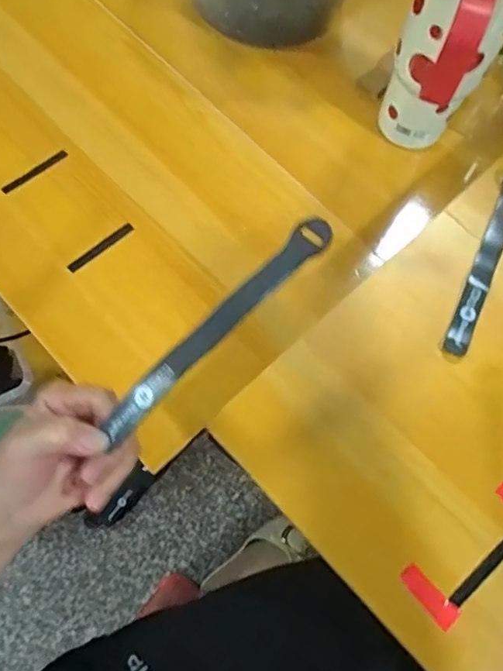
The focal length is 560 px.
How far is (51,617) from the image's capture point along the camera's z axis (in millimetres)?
887

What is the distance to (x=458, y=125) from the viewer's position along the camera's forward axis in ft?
2.077

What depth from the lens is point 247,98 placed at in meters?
0.630

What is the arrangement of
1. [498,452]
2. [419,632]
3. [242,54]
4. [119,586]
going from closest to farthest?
[419,632] → [498,452] → [242,54] → [119,586]

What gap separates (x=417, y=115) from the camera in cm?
57.2

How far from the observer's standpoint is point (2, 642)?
86.5 cm

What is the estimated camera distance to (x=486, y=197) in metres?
0.537

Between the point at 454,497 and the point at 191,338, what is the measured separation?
249 millimetres

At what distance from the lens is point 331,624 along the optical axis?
47.5 cm

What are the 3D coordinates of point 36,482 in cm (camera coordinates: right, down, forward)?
(-14.1, 9.7, 36.0)

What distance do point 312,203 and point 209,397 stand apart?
0.768 feet

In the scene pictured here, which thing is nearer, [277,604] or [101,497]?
[101,497]

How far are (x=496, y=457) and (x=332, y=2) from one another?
510mm

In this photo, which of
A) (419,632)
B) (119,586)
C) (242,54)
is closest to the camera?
(419,632)

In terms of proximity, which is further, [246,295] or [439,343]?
[439,343]

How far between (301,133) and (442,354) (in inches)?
12.06

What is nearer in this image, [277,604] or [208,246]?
[277,604]

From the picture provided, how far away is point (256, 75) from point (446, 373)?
39.8 cm

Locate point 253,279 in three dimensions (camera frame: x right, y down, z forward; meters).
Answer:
(0.001, -0.035, 0.353)

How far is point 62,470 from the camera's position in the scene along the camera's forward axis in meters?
0.377

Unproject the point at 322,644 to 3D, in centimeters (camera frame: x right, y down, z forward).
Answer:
(6.1, 26.4, 47.2)

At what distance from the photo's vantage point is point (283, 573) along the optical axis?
1.630ft

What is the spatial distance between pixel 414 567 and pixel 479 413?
0.134m
